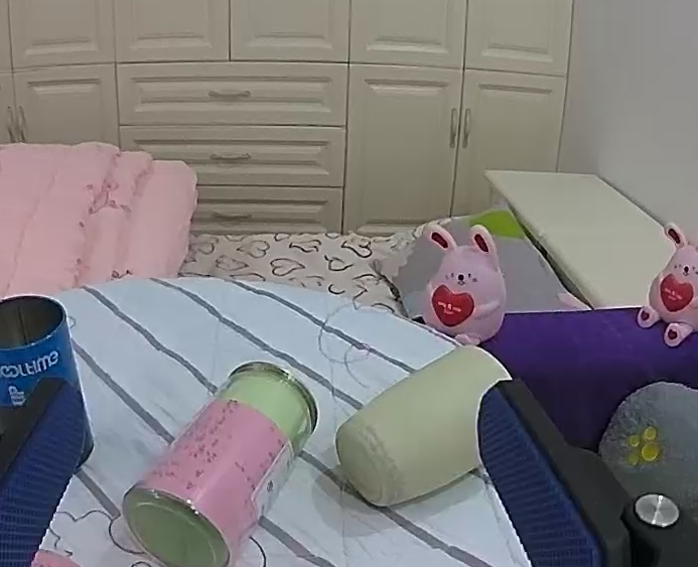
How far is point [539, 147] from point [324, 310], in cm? around 181.7 centimetres
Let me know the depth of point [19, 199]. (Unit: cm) around 122.6 centimetres
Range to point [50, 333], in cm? around 33.2 centimetres
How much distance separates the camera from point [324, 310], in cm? around 58.6 centimetres
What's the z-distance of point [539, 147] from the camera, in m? around 2.171 metres
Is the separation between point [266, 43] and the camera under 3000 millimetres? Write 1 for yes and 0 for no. 1
